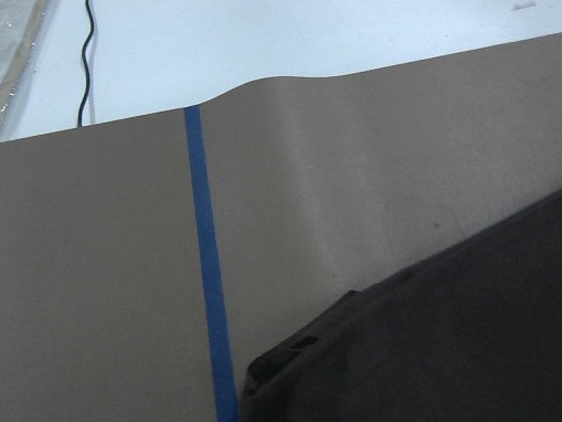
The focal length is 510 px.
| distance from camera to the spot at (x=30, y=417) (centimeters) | 24.0 |
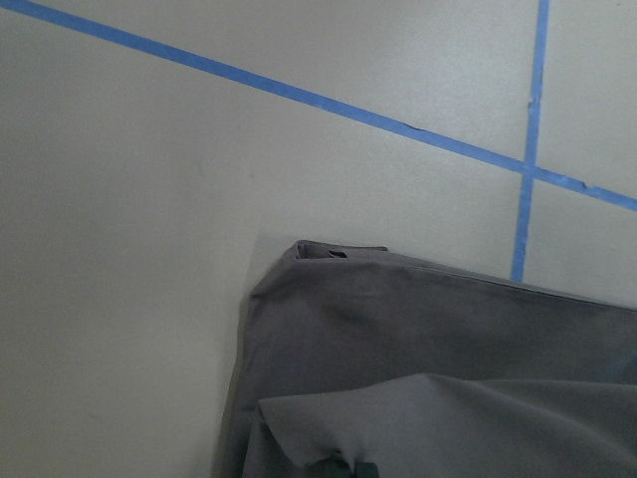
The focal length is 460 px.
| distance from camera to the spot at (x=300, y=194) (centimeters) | 30.9 |
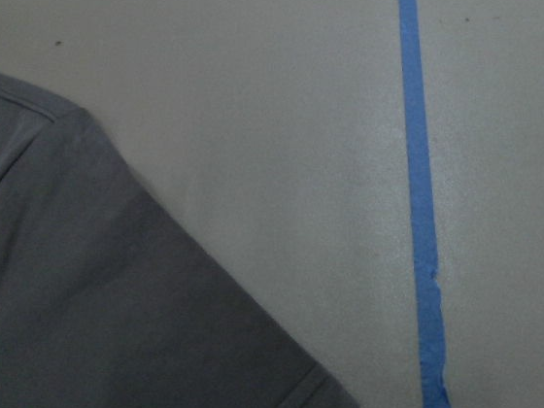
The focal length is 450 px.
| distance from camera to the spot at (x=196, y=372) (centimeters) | 18.4 |
